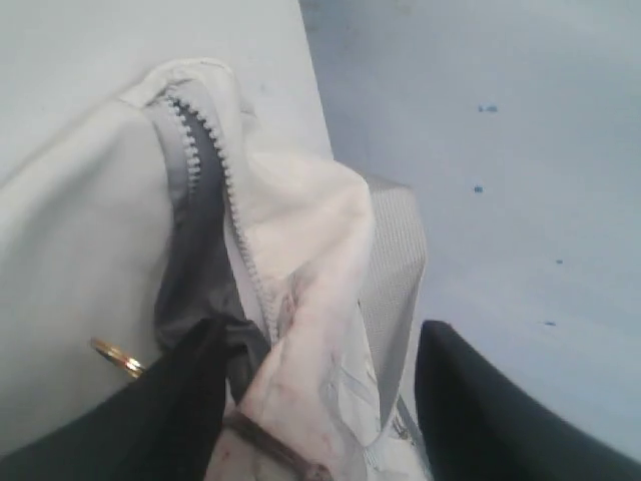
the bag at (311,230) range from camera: 19.1cm
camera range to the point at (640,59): 24.2cm
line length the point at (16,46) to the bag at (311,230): 11.0cm
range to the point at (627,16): 23.0cm
